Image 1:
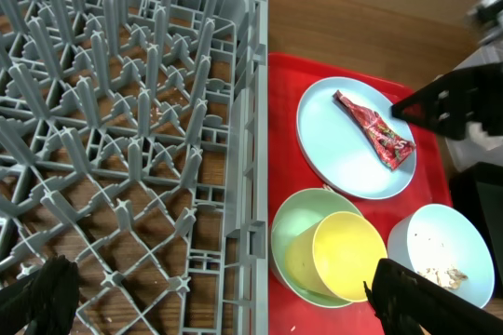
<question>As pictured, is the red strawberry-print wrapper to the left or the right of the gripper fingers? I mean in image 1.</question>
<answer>right</answer>
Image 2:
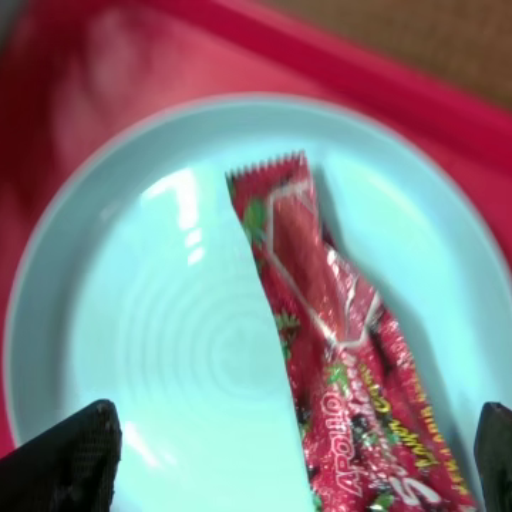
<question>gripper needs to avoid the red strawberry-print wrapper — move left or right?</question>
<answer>left</answer>
